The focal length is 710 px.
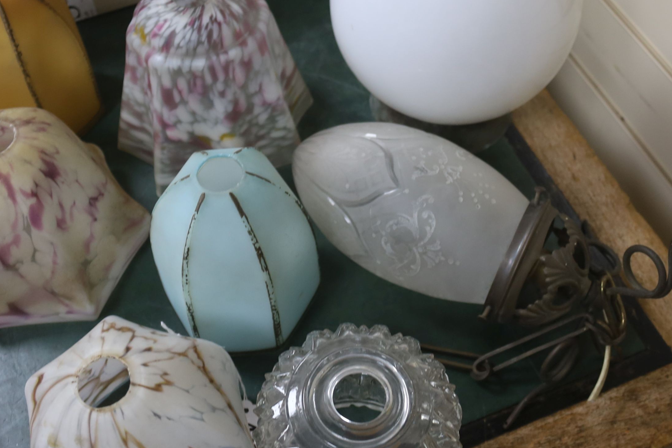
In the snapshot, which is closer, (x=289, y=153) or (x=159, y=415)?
(x=159, y=415)

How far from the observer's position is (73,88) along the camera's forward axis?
466mm

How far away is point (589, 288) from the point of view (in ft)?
1.31

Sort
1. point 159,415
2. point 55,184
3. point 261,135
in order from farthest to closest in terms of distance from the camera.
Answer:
point 261,135, point 55,184, point 159,415

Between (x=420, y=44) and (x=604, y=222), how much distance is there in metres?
0.20

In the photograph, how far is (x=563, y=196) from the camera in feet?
1.60

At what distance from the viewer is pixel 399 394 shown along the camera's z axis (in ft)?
1.10

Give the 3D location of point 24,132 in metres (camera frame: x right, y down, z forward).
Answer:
(-0.17, -0.05, 0.39)

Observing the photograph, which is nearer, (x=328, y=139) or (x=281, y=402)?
(x=281, y=402)

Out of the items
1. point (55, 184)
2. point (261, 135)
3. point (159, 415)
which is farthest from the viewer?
point (261, 135)

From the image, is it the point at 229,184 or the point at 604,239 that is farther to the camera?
the point at 604,239

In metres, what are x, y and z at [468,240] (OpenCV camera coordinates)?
(0.07, 0.01, 0.39)

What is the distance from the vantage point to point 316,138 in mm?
426

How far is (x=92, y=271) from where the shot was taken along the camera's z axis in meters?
0.43

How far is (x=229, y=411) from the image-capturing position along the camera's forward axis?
0.36m

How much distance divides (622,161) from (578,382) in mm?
203

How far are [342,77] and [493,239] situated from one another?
20 centimetres

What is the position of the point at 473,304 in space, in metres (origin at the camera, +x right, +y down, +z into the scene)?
(0.09, 0.05, 0.45)

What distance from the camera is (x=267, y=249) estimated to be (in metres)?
0.37

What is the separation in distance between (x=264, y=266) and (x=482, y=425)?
0.52 feet

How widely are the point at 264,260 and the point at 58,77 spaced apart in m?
0.20

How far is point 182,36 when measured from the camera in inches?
15.8

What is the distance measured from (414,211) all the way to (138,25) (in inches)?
7.8
